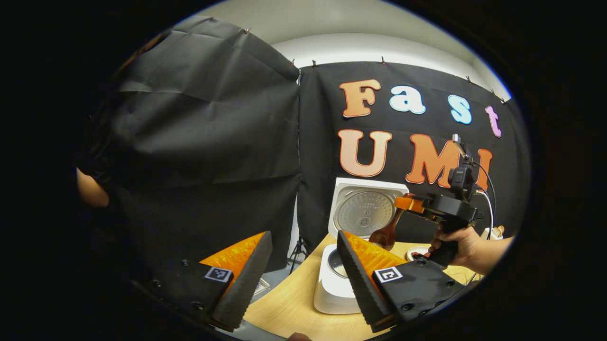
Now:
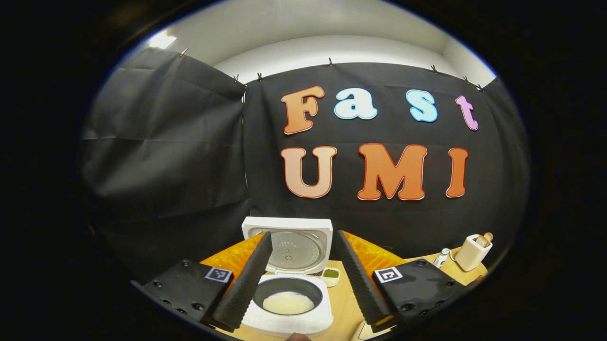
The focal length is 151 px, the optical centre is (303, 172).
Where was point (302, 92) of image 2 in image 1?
[360, 83]
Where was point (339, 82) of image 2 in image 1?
[393, 79]
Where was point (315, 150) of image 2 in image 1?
[372, 134]
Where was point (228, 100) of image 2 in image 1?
[287, 80]
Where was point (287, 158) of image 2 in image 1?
[344, 138]
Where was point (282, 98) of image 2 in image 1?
[341, 85]
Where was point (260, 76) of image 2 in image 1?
[314, 63]
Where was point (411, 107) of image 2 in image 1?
[452, 109]
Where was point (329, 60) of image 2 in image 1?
[381, 59]
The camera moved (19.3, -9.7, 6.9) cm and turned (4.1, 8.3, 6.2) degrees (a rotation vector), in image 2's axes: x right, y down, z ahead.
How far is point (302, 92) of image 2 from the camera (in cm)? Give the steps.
Match in image 1: (360, 83)
Lens distortion: too large to triangulate
Depth by eye ≈ 82.1 cm
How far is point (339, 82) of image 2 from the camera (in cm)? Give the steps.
Match in image 1: (393, 79)
Lens distortion: too large to triangulate
Depth by eye ≈ 73.7 cm
